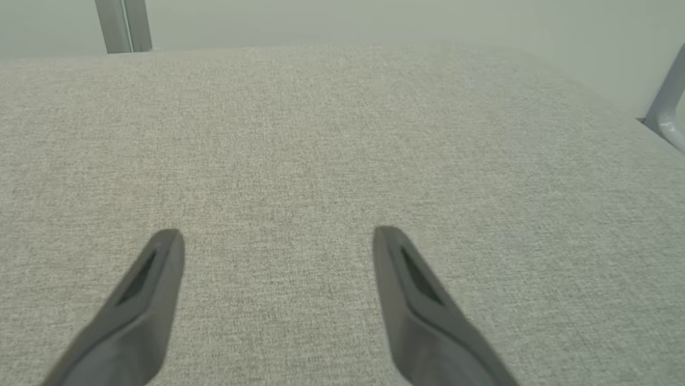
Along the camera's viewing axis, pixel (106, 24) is sixty-eight centimetres out.
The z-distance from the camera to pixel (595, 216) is twenty-eight centimetres.
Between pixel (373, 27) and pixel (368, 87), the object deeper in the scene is pixel (373, 27).
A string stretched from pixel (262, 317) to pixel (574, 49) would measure ninety centimetres.
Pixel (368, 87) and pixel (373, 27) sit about forty-six centimetres from each other.
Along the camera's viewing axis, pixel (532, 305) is twenty-two centimetres out.
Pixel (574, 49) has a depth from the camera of ninety-two centimetres.
